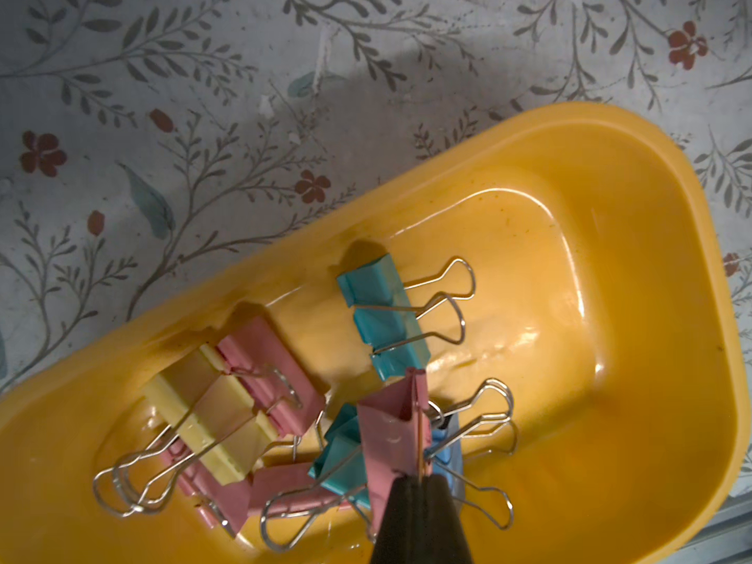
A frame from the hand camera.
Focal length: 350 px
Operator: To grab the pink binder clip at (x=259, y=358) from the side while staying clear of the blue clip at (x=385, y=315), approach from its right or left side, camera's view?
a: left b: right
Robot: a: left
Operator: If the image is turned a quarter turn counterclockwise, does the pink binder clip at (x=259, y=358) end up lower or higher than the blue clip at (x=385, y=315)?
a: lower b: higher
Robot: a: lower
